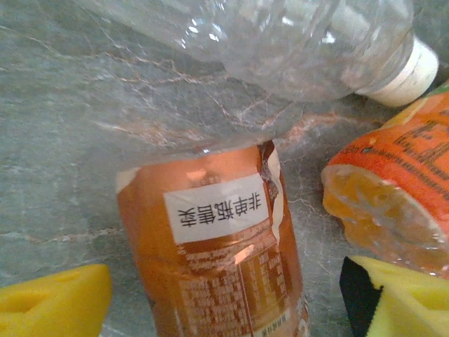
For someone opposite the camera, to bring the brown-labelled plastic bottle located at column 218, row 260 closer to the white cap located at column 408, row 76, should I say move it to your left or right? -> Left
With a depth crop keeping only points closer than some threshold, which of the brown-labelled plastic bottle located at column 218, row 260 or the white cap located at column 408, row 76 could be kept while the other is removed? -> The brown-labelled plastic bottle
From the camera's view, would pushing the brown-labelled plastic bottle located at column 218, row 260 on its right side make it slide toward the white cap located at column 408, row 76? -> No
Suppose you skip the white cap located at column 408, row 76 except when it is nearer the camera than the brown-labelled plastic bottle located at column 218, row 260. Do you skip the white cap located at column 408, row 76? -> Yes
